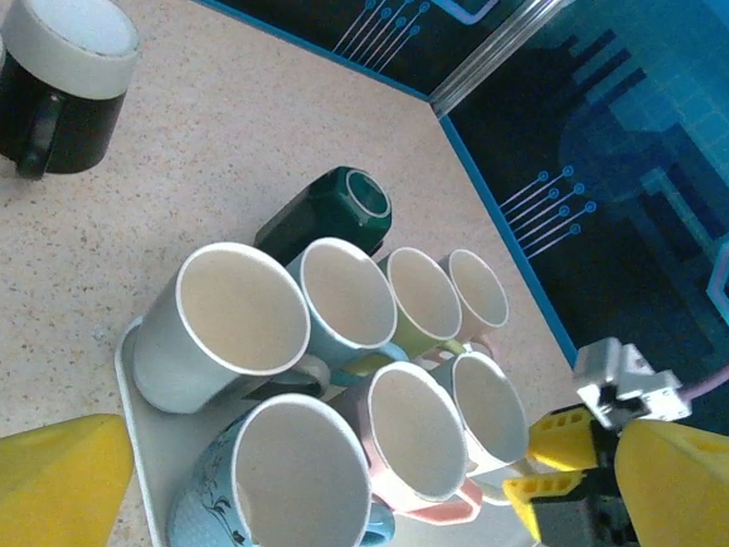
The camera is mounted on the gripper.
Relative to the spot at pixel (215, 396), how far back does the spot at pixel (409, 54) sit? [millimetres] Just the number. 581
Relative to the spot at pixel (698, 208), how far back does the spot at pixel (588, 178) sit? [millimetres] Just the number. 104
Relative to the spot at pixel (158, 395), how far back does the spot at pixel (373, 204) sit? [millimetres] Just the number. 106
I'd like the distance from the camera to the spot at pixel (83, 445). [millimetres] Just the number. 80
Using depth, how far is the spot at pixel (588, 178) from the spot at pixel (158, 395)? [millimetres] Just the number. 741
